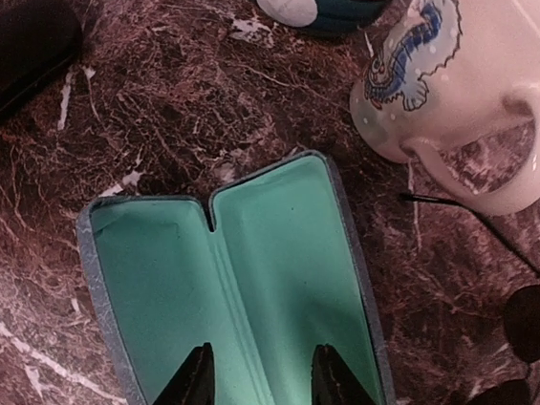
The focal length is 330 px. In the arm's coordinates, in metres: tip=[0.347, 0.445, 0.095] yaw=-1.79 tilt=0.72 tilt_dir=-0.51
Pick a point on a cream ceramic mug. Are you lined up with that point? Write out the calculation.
Cream ceramic mug: pixel (478, 60)
Where the gripper would land, going straight down: (232, 327)
Gap right in the image ≈ 0.077 m
Gap up in the image ≈ 0.102 m
Image right, in the arm's axes = (cos(yaw), sin(yaw)) = (cos(-1.79), sin(-1.79)) = (-0.217, -0.976)
Image up, in the arm's axes = (-sin(yaw), cos(yaw)) = (0.976, -0.217)
Move = gap right * image right + gap up * image up = 0.077 * (-0.217, -0.976) + 0.102 * (0.976, -0.217) = (0.083, -0.097) m
Goal = tip + move = (0.347, 0.445) + (0.083, -0.097) = (0.430, 0.348) m
Distance to move = sqrt(0.083^2 + (-0.097)^2) = 0.128 m
Lined up (within 0.02 m)? 0.128 >= 0.02, so no
